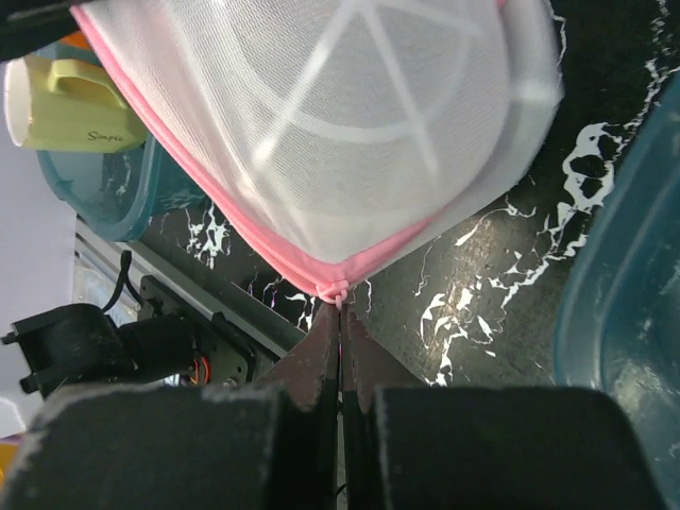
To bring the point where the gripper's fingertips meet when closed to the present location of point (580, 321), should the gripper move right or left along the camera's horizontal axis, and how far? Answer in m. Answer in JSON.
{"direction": "right", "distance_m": 0.087}

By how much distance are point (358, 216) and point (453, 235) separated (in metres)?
0.135

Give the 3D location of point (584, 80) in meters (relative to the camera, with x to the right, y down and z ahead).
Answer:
(0.120, -0.090, 0.206)

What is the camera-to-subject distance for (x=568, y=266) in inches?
8.61

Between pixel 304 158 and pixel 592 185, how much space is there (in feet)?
0.520

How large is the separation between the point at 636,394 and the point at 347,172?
0.618ft

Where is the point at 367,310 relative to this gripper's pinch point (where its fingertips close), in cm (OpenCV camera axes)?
(1.8, 1.8, 15.4)

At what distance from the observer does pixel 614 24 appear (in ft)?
0.643

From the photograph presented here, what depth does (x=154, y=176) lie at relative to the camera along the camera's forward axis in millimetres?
313

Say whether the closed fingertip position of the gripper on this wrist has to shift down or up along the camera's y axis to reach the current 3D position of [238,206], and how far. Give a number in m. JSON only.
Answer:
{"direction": "up", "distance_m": 0.036}

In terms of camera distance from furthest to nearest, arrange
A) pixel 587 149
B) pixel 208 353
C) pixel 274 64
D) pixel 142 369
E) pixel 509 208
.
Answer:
pixel 208 353
pixel 142 369
pixel 509 208
pixel 587 149
pixel 274 64

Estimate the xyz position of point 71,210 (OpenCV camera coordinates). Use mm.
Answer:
(-398, -71, 602)

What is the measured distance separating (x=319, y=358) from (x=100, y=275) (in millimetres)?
579

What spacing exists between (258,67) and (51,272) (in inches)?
25.24

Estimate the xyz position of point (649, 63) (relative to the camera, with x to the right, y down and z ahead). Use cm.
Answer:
(14.1, -9.1, 19.0)

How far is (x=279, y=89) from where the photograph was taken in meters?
0.126

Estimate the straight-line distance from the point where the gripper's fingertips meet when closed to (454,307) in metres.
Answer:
0.133

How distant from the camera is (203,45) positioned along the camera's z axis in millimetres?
122

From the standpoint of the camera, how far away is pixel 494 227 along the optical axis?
0.241m

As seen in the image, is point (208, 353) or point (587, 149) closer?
point (587, 149)

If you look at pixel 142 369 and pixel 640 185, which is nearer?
pixel 640 185

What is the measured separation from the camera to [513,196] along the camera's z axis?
0.763ft

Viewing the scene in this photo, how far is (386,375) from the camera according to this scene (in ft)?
0.273

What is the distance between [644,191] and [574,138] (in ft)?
0.300

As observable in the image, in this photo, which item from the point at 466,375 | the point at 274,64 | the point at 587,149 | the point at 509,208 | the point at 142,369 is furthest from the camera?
the point at 142,369

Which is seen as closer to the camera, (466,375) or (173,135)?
(173,135)

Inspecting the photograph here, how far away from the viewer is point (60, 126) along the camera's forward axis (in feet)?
1.231
